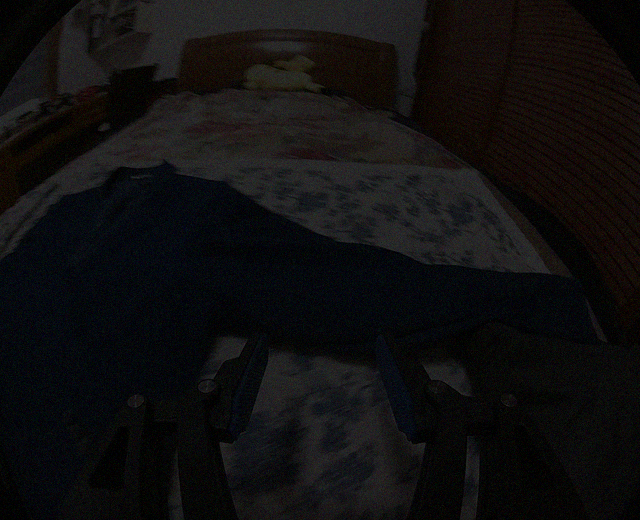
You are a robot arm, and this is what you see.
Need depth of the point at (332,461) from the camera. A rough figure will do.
5 inches
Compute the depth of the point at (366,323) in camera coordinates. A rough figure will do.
7 inches
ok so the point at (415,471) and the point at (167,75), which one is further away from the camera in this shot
the point at (167,75)
